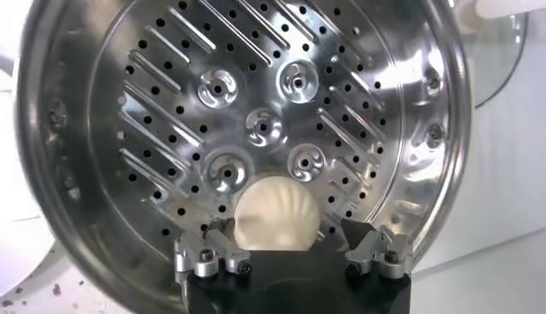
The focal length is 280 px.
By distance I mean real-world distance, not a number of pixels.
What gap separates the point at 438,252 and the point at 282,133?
40.9cm

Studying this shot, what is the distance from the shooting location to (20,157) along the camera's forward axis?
0.154 meters

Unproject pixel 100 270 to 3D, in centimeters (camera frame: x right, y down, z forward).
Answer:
(-10.9, 6.9, 17.2)

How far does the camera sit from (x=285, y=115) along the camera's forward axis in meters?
0.254

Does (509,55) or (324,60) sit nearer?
(324,60)

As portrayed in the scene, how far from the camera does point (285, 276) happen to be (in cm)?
14.4

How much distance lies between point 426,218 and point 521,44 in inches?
18.55

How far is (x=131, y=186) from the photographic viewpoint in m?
0.235

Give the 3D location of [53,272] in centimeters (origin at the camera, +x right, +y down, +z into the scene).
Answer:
(-28.9, 14.8, 35.9)

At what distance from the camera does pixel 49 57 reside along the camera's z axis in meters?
0.161

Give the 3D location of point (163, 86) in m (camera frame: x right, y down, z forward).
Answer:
(-0.094, -0.059, 0.231)

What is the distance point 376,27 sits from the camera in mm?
260

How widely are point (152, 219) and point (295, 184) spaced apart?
0.420ft

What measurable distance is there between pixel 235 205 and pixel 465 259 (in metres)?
0.464

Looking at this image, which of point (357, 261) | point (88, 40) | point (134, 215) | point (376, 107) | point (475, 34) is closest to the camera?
point (357, 261)

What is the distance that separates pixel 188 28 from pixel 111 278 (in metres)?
0.192

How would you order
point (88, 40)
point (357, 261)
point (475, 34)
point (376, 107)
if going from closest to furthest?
1. point (357, 261)
2. point (88, 40)
3. point (376, 107)
4. point (475, 34)

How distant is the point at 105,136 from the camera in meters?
0.222

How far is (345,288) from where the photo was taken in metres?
0.136

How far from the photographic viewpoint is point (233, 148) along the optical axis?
0.816ft

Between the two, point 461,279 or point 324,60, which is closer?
point 324,60

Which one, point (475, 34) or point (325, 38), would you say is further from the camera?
point (475, 34)

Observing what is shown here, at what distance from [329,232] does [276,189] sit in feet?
0.288
